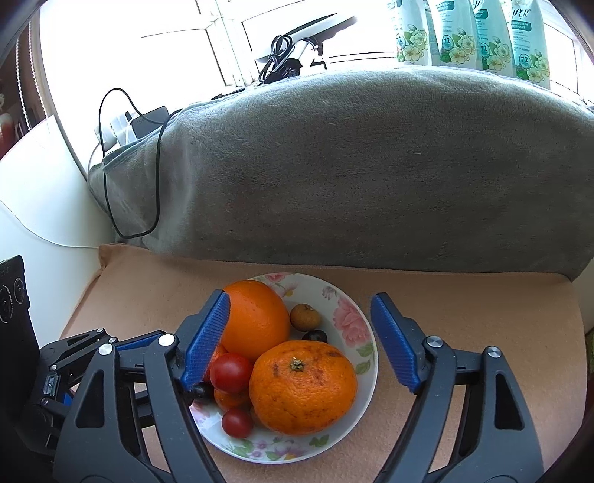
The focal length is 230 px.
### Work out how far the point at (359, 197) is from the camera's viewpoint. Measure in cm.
15.7 cm

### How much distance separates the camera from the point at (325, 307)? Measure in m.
0.195 m

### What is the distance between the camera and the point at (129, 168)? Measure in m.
0.214 m

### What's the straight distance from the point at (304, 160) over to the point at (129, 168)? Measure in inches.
8.8 in

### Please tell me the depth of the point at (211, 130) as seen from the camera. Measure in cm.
15.4 cm

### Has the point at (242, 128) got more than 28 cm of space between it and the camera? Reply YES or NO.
NO

